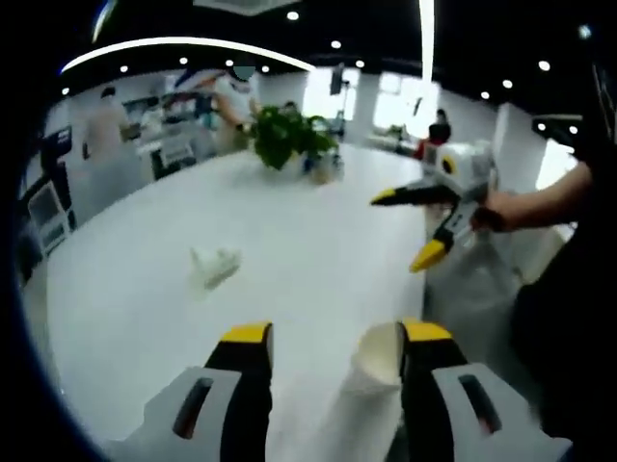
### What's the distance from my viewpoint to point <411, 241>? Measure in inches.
21.4 in

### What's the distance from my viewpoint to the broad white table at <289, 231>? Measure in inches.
20.3 in

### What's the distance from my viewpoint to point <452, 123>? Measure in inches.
151.6 in

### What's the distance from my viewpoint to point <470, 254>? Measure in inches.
12.8 in

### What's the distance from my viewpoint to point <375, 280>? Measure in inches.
16.0 in

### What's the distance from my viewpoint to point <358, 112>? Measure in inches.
182.8 in

